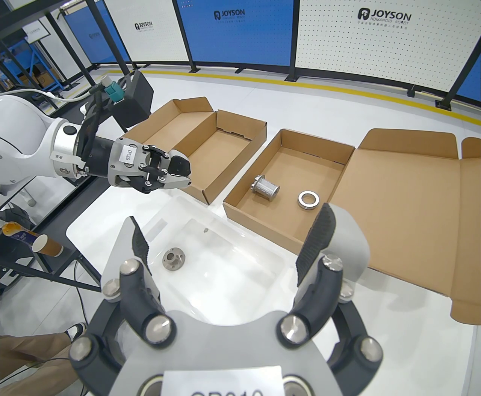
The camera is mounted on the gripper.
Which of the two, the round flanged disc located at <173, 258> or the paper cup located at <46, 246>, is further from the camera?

paper cup

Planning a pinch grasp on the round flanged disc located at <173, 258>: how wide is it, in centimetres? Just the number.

5.2

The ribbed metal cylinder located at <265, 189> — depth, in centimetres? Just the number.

44.7

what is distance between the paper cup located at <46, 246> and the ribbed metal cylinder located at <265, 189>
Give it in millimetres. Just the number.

795

